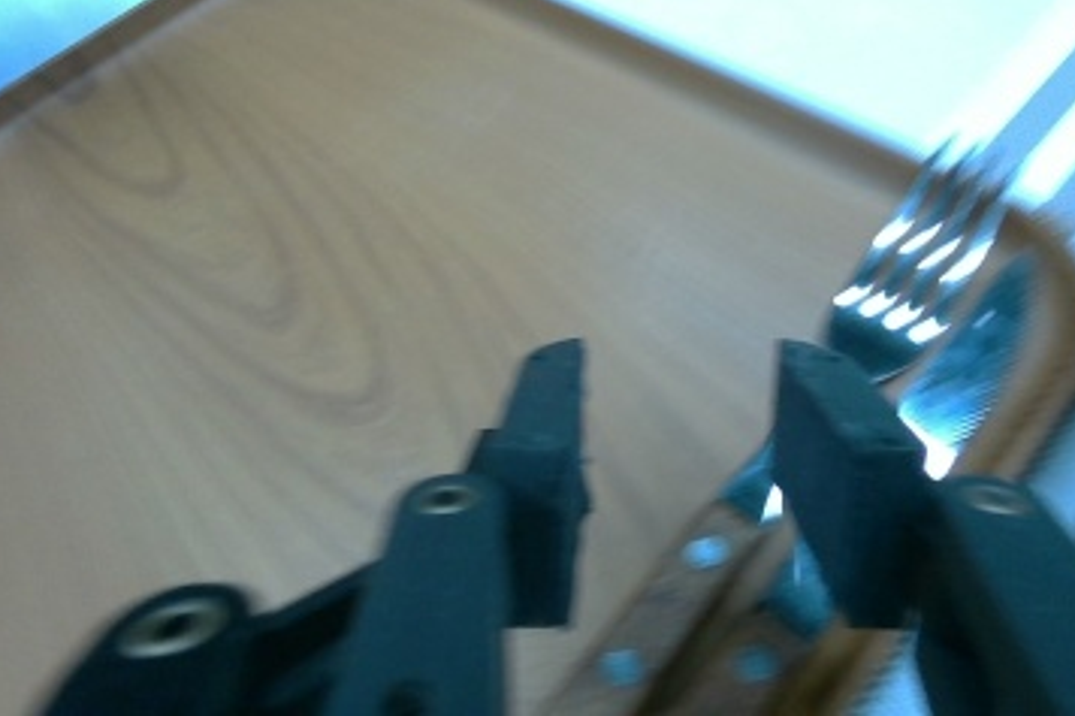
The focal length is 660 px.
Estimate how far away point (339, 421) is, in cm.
17.2
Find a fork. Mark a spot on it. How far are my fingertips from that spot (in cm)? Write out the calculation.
Where the fingertips would meet: pixel (675, 391), depth ~ 11.2 cm
Fork: pixel (898, 297), depth ~ 16.0 cm
Ahead = object depth - fingertip depth = 16.0 - 11.2 = 4.8 cm
Right of the fingertips ~ 5.8 cm
Down from the fingertips ~ -2.0 cm
Total distance = sqrt(ahead**2 + right**2 + down**2) = sqrt(4.8**2 + 5.8**2 + (-2.0)**2) = 7.8 cm
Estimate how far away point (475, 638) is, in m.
0.050
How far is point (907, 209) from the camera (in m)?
0.173
